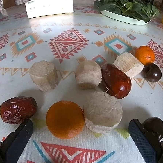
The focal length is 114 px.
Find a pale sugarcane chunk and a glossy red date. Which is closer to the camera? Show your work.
Pale sugarcane chunk: pixel (102, 111), depth ≈ 8.8 cm
Glossy red date: pixel (115, 81), depth ≈ 11.1 cm
Depths: 8.8 < 11.1
Answer: pale sugarcane chunk
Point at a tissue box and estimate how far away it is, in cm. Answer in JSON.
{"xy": [49, 2], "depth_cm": 23.7}
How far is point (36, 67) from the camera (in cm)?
11.5
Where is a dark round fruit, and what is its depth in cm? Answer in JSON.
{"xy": [154, 127], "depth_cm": 8.8}
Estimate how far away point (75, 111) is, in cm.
9.1
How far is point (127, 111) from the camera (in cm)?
12.0
